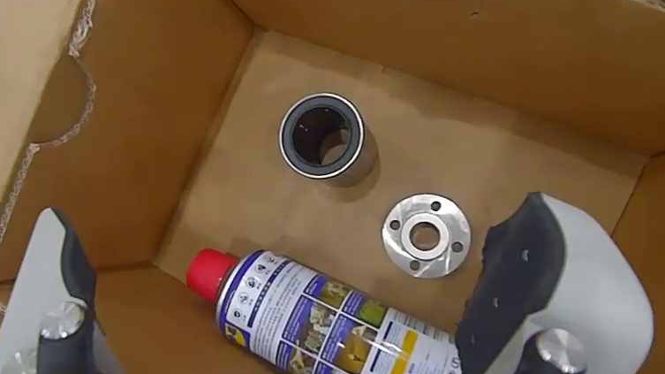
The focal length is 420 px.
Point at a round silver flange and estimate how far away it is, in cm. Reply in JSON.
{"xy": [427, 236], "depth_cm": 28.5}
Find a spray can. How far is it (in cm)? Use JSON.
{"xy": [329, 339], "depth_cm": 23.9}
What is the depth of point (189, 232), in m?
0.346
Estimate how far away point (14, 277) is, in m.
0.230
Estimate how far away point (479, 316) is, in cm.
9.6
